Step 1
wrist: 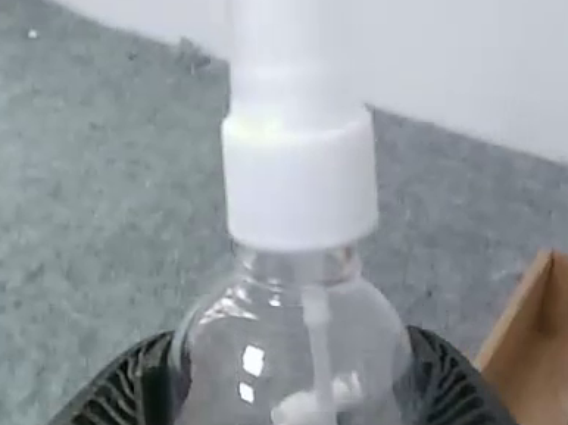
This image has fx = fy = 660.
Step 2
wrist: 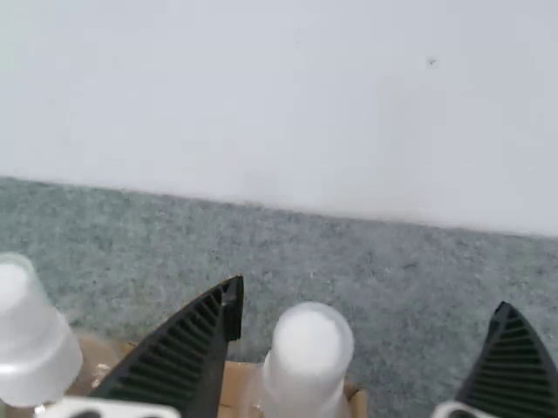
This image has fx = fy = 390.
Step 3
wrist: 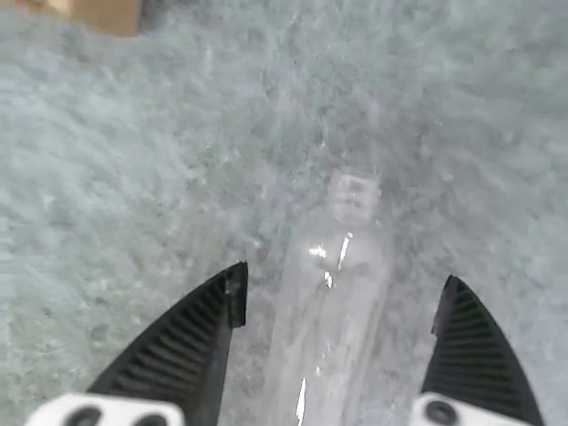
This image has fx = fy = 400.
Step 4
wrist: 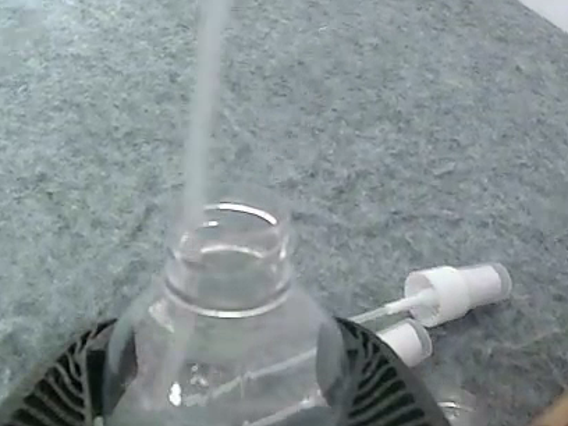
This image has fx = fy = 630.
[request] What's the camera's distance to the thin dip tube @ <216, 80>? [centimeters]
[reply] 31.2 cm
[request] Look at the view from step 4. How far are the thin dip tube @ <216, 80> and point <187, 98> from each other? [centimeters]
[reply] 2.0 cm
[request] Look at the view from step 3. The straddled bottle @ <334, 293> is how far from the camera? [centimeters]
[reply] 18.9 cm
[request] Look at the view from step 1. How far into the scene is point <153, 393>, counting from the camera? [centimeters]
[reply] 11.0 cm
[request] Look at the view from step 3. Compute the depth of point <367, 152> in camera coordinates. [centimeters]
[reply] 17.0 cm
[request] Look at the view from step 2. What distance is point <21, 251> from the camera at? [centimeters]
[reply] 29.2 cm
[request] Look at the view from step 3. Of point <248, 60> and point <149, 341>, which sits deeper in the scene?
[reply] Point <248, 60>
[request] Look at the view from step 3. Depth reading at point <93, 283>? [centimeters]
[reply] 18.3 cm
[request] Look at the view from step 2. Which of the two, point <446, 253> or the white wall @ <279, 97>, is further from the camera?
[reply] Point <446, 253>
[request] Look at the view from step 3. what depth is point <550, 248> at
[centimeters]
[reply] 18.8 cm
